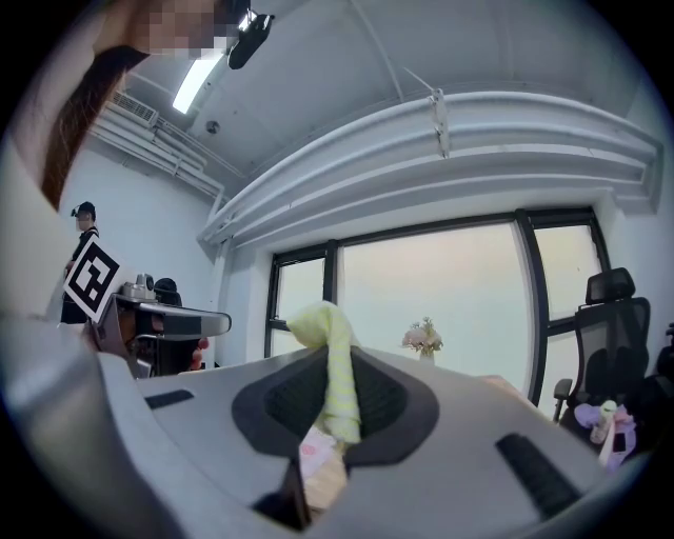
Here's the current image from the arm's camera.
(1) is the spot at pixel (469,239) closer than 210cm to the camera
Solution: yes
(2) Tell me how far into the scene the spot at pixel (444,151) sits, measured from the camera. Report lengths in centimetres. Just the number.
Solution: 72.2
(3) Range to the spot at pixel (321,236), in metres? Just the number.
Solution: 1.549
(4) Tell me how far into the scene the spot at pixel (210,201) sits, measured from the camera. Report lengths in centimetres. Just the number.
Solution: 211.6
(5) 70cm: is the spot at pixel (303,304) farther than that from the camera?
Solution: yes
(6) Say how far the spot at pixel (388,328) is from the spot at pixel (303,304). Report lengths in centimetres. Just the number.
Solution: 93.8
